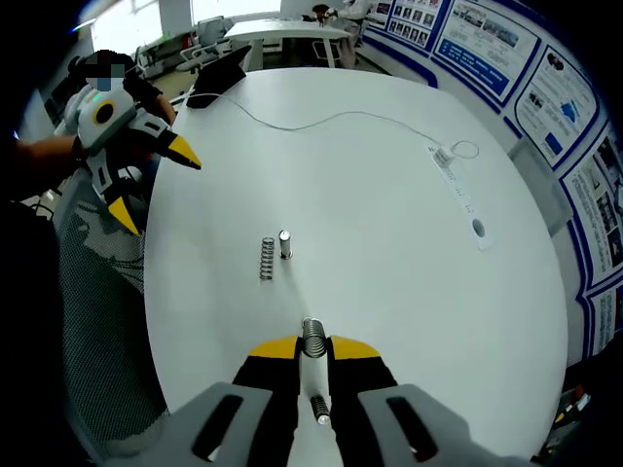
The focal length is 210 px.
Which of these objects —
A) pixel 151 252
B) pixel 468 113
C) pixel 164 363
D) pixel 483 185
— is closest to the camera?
pixel 164 363

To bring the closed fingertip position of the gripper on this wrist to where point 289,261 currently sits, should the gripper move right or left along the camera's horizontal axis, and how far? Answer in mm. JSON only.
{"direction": "left", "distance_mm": 36}

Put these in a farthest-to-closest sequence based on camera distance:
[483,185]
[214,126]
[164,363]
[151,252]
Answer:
[483,185], [214,126], [151,252], [164,363]

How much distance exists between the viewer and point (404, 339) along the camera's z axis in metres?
0.229

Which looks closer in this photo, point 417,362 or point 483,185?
point 417,362

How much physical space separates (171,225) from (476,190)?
0.619m

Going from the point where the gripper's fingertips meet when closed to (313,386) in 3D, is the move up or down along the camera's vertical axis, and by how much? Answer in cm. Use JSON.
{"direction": "down", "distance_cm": 11.0}

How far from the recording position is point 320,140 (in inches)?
13.95

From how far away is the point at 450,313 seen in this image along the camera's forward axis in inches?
9.73

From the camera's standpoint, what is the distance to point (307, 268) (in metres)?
0.256

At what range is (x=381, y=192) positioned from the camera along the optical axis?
0.318 m

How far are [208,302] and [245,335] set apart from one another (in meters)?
0.062

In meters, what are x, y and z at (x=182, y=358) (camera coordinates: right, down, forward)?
(-0.168, 0.150, 0.188)

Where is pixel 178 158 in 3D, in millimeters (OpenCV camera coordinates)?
(-150, -91, 177)

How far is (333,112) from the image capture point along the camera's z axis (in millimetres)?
403

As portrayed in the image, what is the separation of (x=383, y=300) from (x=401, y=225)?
0.396ft

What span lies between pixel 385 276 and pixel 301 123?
33.4cm

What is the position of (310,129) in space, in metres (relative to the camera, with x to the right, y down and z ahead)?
(-0.010, -0.219, 0.365)

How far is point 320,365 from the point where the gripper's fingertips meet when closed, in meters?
0.119

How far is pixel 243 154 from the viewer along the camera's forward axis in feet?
1.059

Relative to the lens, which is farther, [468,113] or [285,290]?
[468,113]

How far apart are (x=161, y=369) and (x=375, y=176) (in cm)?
44.6

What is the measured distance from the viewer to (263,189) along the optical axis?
0.973 ft

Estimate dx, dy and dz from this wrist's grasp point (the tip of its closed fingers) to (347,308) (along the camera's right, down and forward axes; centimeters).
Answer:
(3.5, 2.2, 11.4)

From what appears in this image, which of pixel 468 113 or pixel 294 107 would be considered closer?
pixel 294 107

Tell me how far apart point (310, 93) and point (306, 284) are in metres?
0.473

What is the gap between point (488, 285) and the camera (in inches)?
10.74
